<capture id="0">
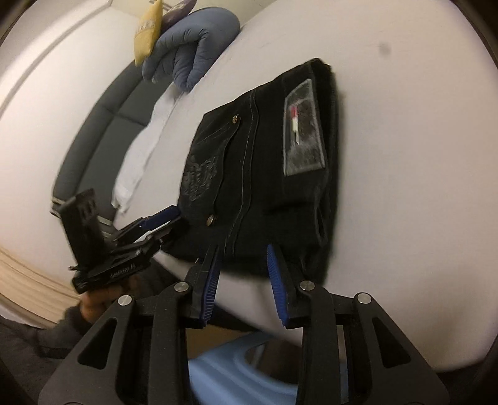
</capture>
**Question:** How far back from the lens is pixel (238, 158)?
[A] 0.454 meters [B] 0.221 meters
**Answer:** B

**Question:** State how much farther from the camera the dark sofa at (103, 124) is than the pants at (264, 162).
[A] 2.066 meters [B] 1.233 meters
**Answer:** B

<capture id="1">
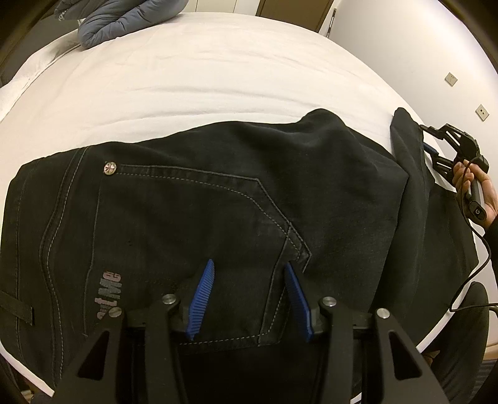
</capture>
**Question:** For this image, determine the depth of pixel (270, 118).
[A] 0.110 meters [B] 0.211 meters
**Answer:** B

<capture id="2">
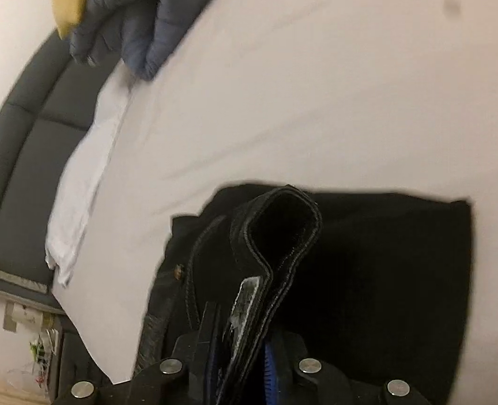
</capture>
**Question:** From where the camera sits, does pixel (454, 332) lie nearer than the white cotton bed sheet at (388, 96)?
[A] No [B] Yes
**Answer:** B

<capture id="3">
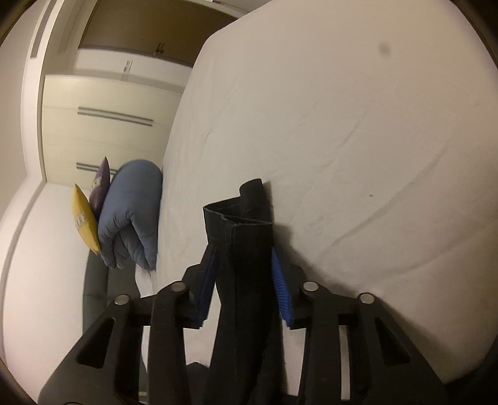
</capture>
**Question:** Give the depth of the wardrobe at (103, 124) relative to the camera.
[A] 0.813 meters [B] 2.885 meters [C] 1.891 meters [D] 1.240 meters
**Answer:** C

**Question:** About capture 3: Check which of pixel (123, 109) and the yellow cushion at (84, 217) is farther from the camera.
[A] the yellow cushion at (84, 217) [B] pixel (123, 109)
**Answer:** B

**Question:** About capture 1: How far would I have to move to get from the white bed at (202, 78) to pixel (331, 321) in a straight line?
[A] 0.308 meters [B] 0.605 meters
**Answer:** A

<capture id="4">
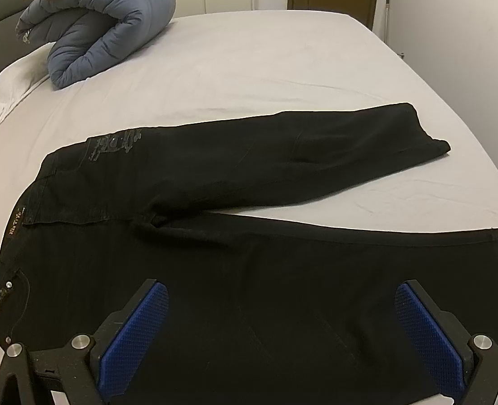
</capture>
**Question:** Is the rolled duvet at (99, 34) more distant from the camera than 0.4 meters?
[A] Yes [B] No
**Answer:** A

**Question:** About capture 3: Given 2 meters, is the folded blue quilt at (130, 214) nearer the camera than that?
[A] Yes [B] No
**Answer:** A

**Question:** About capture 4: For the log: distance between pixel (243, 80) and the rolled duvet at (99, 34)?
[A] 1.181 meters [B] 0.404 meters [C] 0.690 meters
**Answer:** C

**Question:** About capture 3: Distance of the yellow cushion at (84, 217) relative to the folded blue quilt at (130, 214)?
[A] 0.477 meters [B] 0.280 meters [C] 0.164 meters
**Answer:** A

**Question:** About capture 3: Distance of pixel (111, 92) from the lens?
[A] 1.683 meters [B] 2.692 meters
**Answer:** A

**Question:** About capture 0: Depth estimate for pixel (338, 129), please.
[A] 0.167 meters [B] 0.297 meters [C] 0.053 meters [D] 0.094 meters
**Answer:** A

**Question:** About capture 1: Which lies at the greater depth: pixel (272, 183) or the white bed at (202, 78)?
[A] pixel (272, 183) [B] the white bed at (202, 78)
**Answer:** B

